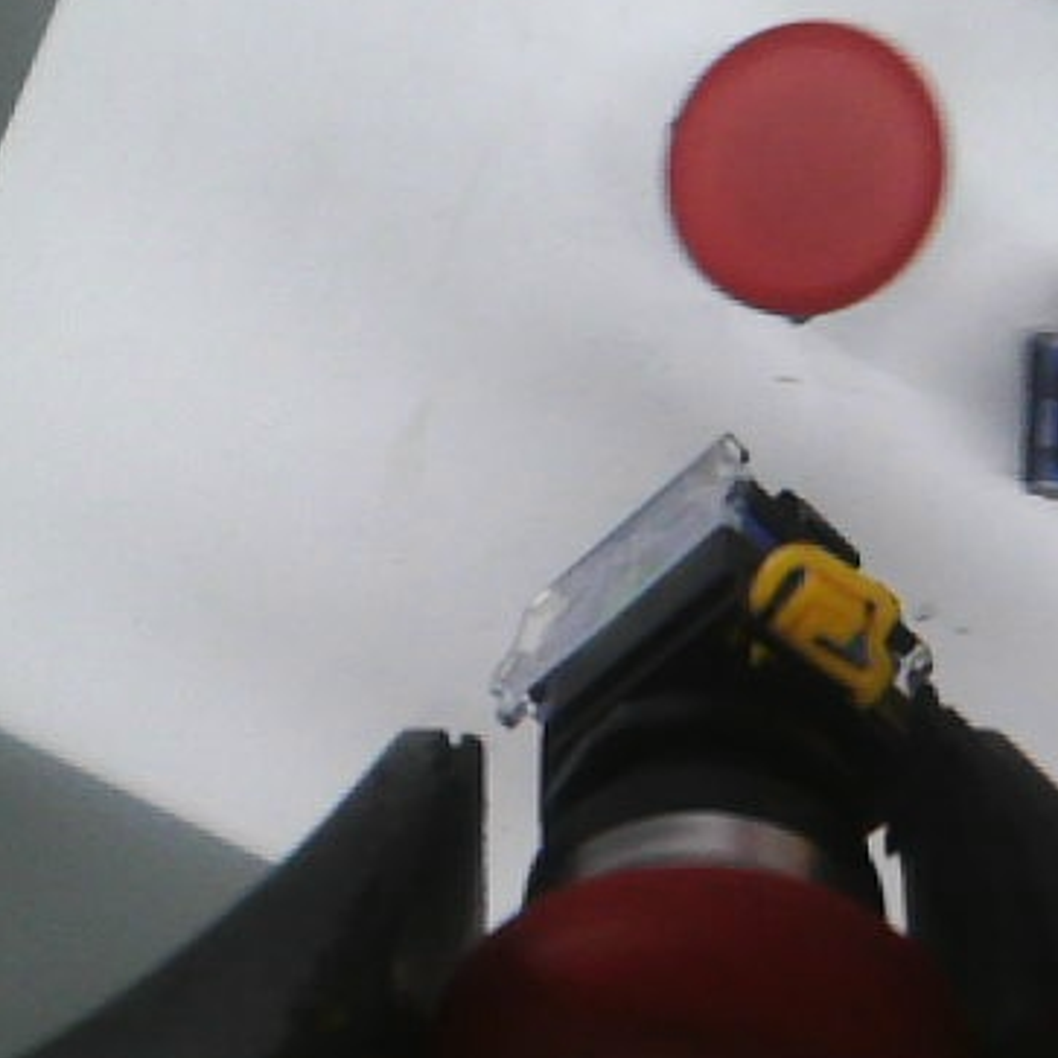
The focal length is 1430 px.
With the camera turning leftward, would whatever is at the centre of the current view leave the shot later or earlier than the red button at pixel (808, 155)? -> later
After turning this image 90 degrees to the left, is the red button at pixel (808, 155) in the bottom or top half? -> top
